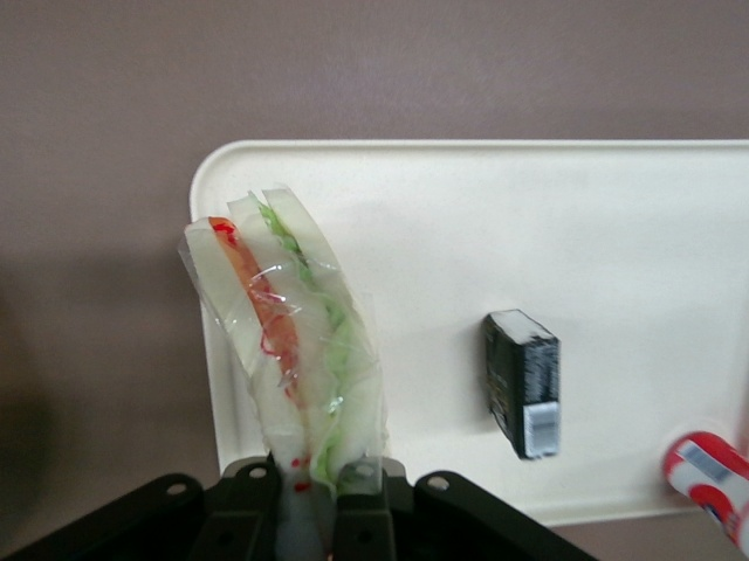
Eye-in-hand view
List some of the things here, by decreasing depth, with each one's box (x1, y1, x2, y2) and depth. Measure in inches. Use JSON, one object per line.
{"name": "white tray", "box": [190, 141, 749, 525], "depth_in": 11.8}
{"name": "small black box", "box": [483, 310, 559, 459], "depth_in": 9.9}

